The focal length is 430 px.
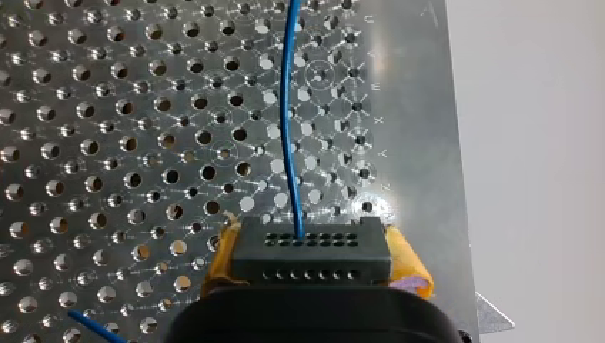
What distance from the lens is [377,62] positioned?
10.08 inches

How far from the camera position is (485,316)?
28.1 centimetres

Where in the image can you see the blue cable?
[287,122]

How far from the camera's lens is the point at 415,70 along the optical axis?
0.851 feet

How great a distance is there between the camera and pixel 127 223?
0.236 meters

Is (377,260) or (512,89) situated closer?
(377,260)

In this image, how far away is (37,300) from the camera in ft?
0.752

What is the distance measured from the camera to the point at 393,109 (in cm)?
25.7

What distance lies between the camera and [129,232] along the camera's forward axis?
236 millimetres

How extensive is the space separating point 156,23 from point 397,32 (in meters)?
0.139

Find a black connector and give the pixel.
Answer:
(310, 243)

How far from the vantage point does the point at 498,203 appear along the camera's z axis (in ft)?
0.911

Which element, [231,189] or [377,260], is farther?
[231,189]

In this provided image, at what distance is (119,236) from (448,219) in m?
0.191

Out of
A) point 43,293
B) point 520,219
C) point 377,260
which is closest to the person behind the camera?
point 377,260

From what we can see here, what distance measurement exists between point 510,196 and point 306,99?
0.147m

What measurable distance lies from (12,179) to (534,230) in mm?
312

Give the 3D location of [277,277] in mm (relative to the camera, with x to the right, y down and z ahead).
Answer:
(-6, 23, 104)

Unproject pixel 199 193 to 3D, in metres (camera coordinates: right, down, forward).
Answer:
(-0.059, 0.006, 0.241)
